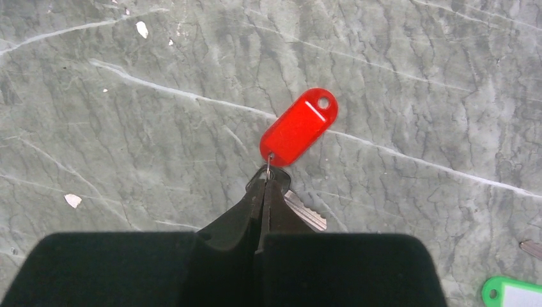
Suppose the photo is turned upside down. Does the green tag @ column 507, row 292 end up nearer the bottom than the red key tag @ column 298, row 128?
no
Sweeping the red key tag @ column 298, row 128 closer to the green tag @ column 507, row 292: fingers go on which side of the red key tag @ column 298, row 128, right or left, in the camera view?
left
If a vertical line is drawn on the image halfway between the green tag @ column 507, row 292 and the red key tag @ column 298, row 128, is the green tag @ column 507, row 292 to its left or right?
right
